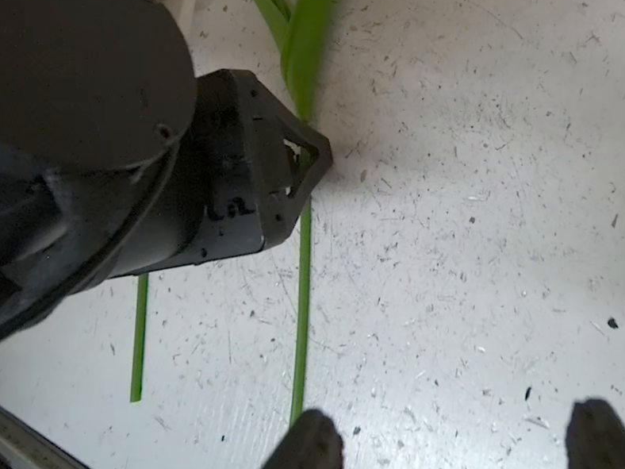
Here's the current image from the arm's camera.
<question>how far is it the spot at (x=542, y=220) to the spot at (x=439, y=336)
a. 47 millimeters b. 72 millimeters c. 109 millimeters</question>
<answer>b</answer>
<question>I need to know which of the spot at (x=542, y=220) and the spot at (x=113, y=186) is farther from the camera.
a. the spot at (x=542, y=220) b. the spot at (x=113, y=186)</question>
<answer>a</answer>
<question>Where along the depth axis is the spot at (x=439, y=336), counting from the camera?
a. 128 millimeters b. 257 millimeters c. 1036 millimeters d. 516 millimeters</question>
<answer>b</answer>
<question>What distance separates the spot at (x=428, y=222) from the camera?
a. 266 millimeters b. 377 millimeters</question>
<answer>a</answer>
